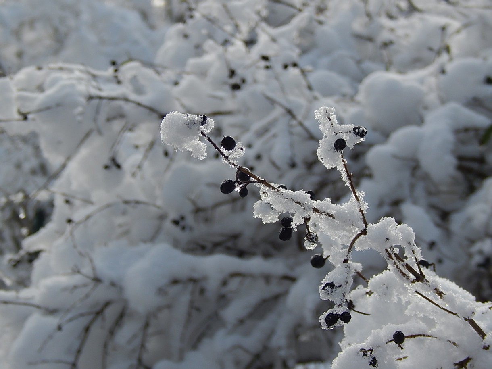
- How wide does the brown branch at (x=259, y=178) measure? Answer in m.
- 0.003 meters
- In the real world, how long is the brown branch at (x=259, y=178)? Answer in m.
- 0.074 meters
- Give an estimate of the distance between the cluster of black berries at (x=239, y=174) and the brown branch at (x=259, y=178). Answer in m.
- 0.024 meters
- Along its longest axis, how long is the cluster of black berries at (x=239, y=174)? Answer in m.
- 0.044 meters
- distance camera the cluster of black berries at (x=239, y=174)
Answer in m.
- 0.267 meters
